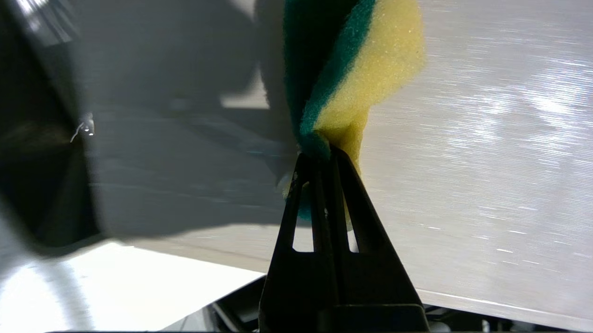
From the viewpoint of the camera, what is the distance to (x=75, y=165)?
205 mm

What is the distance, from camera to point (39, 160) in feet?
0.641

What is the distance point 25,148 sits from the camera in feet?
0.628

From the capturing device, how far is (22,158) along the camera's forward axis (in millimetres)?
191

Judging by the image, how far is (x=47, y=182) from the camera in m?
0.199
